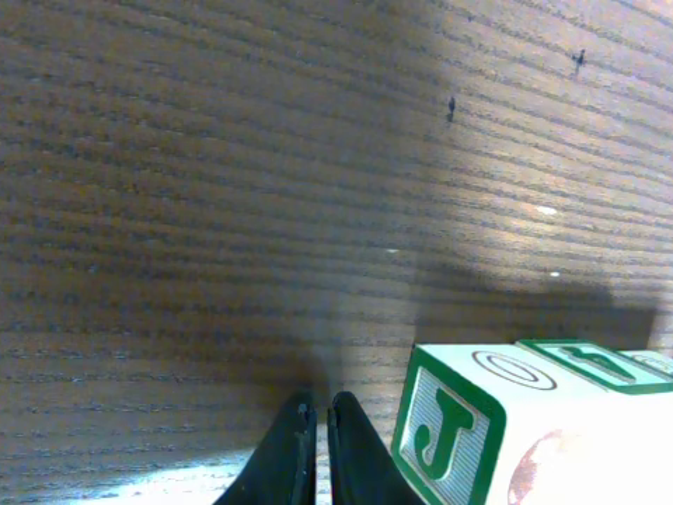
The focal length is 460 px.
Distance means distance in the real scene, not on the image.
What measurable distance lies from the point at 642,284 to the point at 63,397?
0.152m

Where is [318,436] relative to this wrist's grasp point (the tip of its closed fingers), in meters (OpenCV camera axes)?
(0.000, 0.006, 0.004)

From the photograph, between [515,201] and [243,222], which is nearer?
[243,222]

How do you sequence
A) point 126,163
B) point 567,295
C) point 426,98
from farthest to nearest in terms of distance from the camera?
point 567,295 → point 426,98 → point 126,163

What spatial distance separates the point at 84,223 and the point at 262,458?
46 millimetres

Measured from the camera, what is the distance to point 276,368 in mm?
92

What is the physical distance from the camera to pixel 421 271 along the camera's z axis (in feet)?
0.334

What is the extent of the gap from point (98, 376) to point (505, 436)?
0.236 feet

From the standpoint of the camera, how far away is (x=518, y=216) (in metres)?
0.111

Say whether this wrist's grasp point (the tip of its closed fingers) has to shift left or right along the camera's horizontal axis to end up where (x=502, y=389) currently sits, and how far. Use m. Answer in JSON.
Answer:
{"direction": "right", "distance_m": 0.036}

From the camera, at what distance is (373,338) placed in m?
0.100

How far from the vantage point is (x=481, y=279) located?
0.110 metres

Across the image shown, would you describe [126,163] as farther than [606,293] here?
No

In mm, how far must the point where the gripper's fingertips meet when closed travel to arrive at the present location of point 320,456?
12

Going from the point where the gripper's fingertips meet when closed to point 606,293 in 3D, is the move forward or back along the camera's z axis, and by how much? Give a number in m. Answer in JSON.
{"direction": "forward", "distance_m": 0.036}

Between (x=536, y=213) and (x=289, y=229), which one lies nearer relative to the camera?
(x=289, y=229)

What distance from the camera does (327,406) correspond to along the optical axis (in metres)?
0.099

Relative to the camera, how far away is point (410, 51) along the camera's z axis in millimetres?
89

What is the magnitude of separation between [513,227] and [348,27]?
6.0 centimetres

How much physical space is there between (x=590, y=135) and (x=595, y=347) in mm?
57

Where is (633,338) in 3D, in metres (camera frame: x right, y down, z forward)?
(0.091, 0.027, 0.142)

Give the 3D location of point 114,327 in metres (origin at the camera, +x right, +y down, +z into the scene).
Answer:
(-0.038, 0.013, 0.077)

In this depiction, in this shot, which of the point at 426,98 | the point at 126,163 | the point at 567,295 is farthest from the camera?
the point at 567,295

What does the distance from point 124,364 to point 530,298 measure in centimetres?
9.6

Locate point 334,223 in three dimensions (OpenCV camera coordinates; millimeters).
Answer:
(0, -6, 90)

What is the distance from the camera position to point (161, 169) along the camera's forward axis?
0.245 feet

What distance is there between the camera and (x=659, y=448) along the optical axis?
102mm
